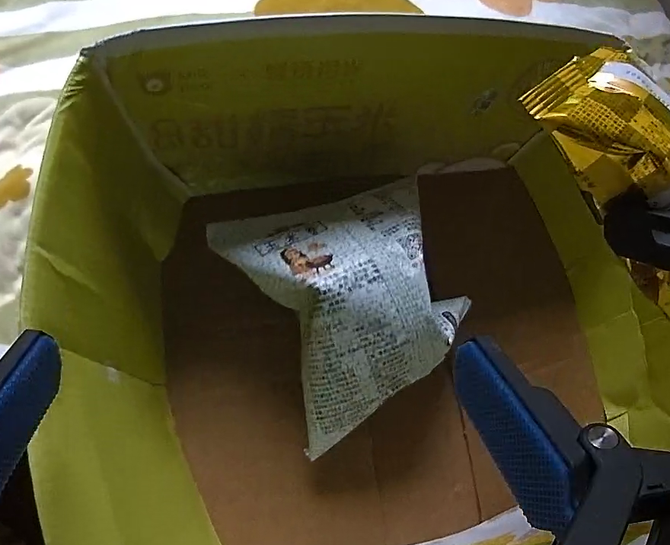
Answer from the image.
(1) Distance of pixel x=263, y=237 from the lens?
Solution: 0.219 m
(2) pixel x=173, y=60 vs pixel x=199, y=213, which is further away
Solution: pixel x=199, y=213
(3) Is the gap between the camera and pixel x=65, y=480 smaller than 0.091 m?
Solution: nope
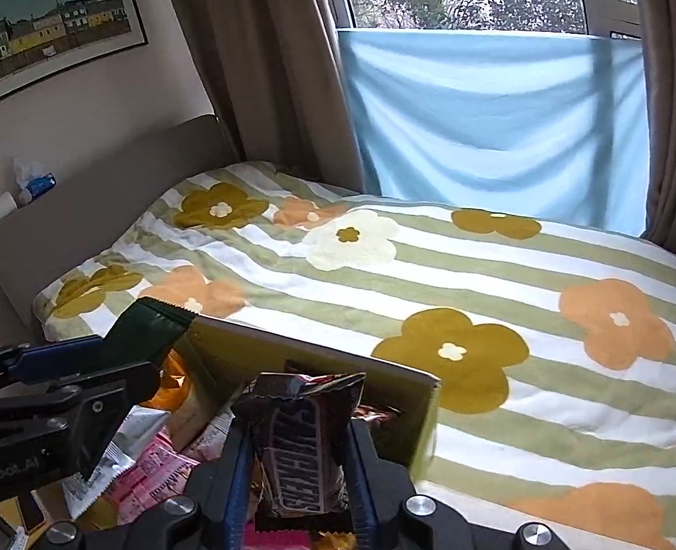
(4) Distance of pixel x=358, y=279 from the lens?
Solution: 0.965 m
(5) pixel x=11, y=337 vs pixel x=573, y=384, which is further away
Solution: pixel x=11, y=337
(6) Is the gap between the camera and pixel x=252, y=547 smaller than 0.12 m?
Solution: nope
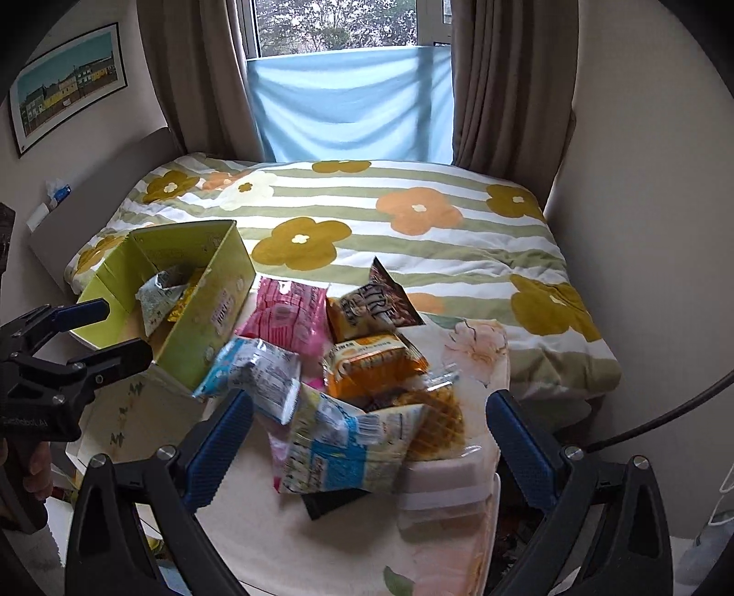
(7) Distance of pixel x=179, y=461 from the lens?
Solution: 0.061 m
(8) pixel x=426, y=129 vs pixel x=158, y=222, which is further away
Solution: pixel x=426, y=129
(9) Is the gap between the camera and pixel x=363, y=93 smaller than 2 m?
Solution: yep
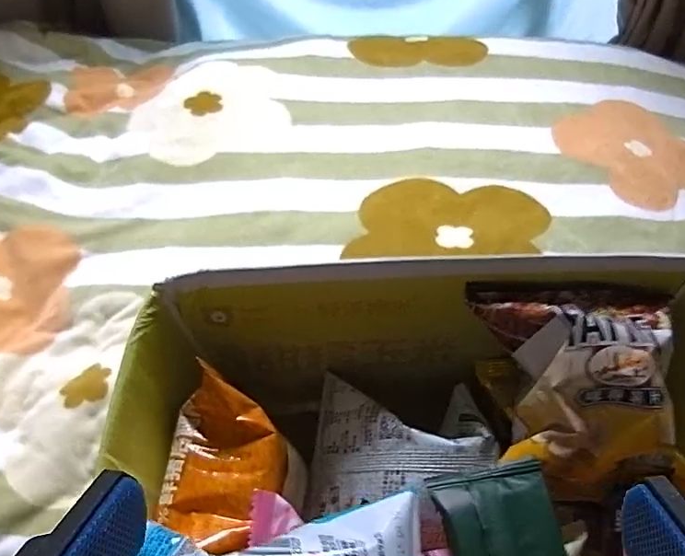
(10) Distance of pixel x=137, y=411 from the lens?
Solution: 0.242 m
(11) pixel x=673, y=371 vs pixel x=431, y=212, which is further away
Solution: pixel x=431, y=212
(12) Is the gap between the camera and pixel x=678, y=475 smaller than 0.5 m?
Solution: yep
